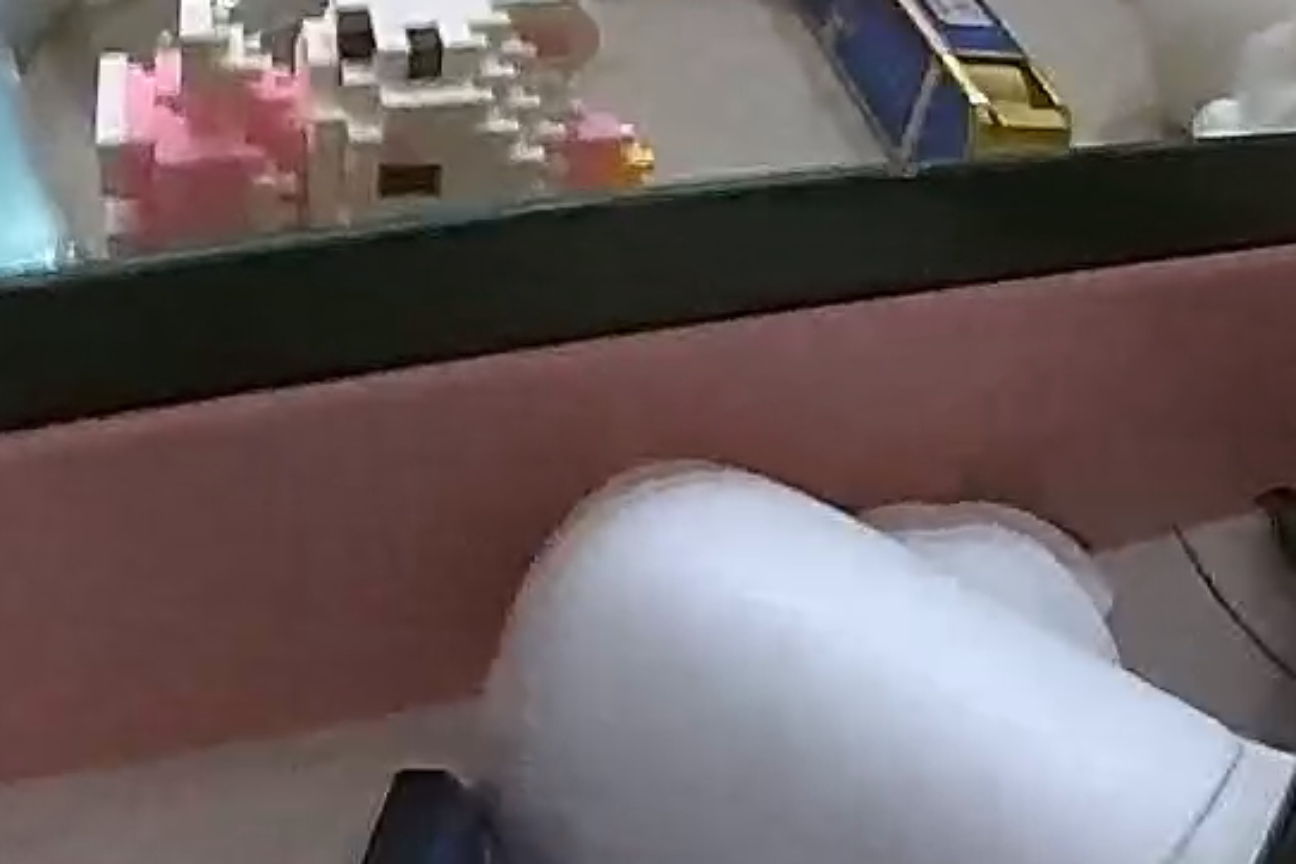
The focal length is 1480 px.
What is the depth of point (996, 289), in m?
0.12
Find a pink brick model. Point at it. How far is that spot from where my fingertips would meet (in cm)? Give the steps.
Where the fingertips would meet: at (654, 816), depth ≈ 13.1 cm
Pink brick model: at (421, 87), depth ≈ 13.9 cm
Forward = object depth - fingertip depth = 13.9 - 13.1 = 0.8 cm
Right of the fingertips ≈ -2.3 cm
Down from the fingertips ≈ -6.8 cm
Total distance = sqrt(forward^2 + right^2 + down^2) = sqrt(0.8^2 + (-2.3)^2 + (-6.8)^2) = 7.2 cm
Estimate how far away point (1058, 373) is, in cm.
13.5
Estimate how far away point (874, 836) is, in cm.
9.7
